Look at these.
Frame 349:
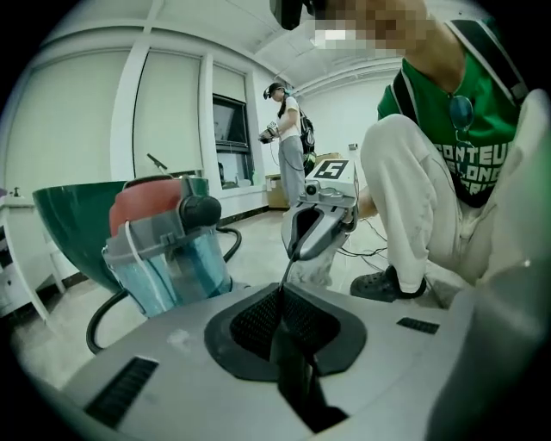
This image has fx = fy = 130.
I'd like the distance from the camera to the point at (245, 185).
From the lens, the point at (245, 185) is about 180 centimetres away.
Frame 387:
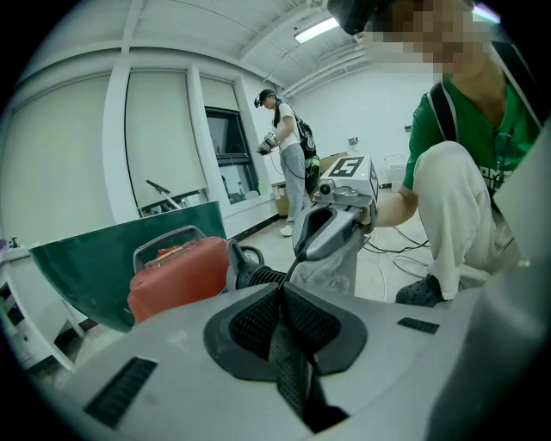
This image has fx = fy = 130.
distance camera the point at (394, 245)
In this image, the depth of the point at (394, 245) is roughly 65 centimetres.
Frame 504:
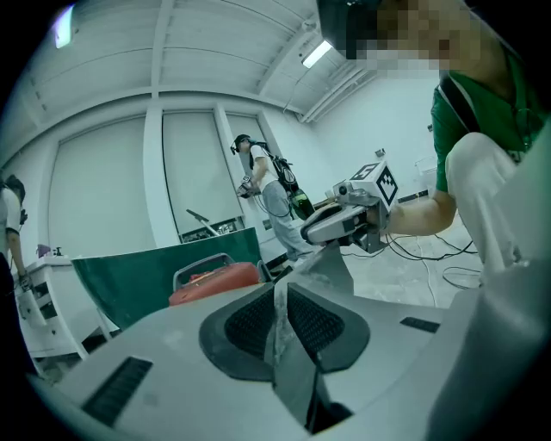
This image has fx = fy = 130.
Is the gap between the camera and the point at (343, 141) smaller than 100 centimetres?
No.
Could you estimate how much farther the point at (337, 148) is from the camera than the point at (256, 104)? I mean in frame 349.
The difference in camera distance, the point at (337, 148) minus the point at (256, 104), is 72 centimetres.
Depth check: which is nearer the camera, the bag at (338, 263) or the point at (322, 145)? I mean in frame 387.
Between the bag at (338, 263) and the point at (322, 145), the lens is nearest to the bag at (338, 263).
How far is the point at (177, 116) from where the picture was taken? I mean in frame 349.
The camera is separated from the point at (177, 116) by 108 centimetres.
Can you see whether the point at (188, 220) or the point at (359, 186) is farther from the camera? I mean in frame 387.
Ranking the point at (188, 220) and the point at (359, 186) by depth, the farther comes out as the point at (188, 220).
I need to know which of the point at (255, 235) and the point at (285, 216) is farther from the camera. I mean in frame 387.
Ranking the point at (255, 235) and the point at (285, 216) by depth, the farther comes out as the point at (285, 216).
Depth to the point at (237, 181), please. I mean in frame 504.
The distance from the camera to the point at (237, 181) comes out to 158 centimetres.
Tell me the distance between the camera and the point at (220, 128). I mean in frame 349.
The picture puts the point at (220, 128) at a depth of 161 centimetres.
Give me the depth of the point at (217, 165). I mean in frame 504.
The camera is separated from the point at (217, 165) by 157 centimetres.
